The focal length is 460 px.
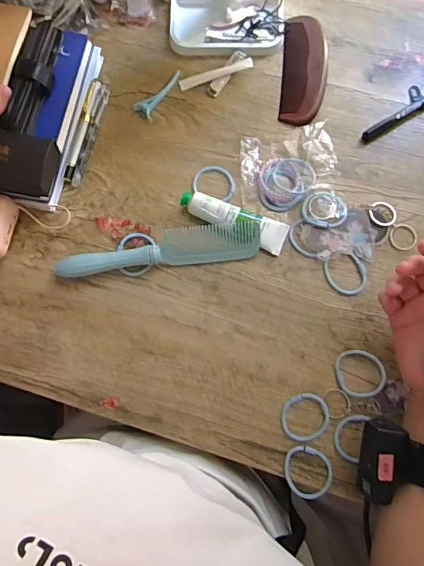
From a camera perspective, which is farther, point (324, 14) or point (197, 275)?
point (324, 14)

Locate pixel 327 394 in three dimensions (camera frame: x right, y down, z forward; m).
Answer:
(0.119, 0.115, 0.471)

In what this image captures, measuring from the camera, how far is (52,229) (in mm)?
515

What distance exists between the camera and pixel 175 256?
0.491 metres

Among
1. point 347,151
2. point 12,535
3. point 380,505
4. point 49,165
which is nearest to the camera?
point 12,535

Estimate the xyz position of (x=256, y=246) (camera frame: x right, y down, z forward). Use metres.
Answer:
(0.047, -0.040, 0.492)

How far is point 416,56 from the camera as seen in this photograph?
56.9 cm

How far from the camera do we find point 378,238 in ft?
1.677

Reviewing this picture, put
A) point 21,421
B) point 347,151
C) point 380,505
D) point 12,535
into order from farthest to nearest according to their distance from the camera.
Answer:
point 21,421, point 347,151, point 380,505, point 12,535

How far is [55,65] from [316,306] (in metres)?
0.400

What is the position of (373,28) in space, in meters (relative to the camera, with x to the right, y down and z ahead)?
(0.202, -0.319, 0.577)

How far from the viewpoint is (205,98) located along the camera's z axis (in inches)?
21.88

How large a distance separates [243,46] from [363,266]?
12.09 inches

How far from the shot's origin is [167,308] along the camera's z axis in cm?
49.3

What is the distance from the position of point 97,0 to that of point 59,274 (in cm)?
36.3

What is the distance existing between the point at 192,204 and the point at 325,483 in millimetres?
317

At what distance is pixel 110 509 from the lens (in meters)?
0.253

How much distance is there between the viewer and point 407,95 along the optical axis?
55.3 cm

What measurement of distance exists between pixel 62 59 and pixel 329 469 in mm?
531

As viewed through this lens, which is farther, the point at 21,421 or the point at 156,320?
the point at 21,421

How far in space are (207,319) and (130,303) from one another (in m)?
0.085

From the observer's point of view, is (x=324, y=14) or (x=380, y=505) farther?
(x=324, y=14)

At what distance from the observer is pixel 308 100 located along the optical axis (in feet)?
1.775
